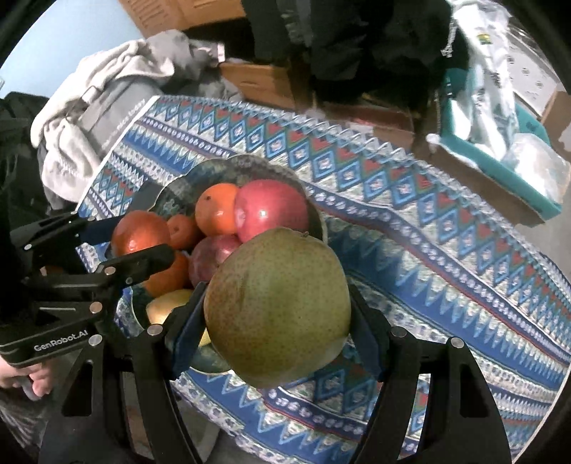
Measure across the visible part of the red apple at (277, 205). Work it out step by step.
Actual span ~ 6.6 cm
Edges: (235, 213), (306, 201)
Span in the image = sqrt((306 - 235)**2 + (213 - 201)**2) = 72 px
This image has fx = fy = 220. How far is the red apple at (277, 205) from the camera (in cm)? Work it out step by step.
Distance from the camera = focal length * actual span / span in the image = 220 * 6.6 / 72 = 20.2 cm
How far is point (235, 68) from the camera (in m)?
0.653
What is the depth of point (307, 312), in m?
0.075
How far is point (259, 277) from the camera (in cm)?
8.1
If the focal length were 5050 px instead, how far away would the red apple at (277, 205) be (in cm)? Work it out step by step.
Distance from the camera = focal length * actual span / span in the image = 5050 * 6.6 / 72 = 462.9 cm
